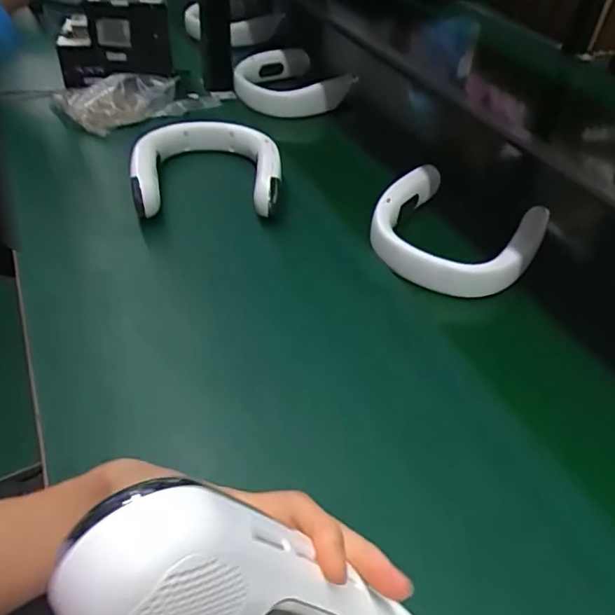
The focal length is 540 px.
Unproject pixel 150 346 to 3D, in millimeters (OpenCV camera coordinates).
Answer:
(-175, 43, 603)

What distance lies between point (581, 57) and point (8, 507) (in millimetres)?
1520

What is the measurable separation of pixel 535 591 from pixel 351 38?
110.0 cm

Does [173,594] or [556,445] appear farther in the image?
[556,445]

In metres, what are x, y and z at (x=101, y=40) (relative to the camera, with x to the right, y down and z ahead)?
(-0.323, -0.420, 0.851)

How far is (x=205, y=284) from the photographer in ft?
2.10

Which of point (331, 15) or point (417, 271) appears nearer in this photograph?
point (417, 271)

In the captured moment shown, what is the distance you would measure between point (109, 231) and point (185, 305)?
0.445 feet

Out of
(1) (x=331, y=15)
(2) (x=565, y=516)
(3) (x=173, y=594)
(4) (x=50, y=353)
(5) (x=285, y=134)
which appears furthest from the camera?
(1) (x=331, y=15)

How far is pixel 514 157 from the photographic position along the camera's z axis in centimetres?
121.9

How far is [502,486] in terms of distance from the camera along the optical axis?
0.46 metres

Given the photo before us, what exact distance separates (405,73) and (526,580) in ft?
3.47

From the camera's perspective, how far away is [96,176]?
72.5 centimetres

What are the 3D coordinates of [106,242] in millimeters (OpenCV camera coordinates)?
(-240, -78, 646)

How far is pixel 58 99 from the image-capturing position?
0.86 metres

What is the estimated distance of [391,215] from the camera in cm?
68.8

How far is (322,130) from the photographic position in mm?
973

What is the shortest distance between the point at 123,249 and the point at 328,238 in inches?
9.56

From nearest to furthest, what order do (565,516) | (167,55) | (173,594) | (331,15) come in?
(173,594)
(565,516)
(167,55)
(331,15)

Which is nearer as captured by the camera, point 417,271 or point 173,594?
point 173,594

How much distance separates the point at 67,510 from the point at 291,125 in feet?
2.49

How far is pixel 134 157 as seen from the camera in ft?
2.20

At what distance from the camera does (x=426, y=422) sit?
1.768ft
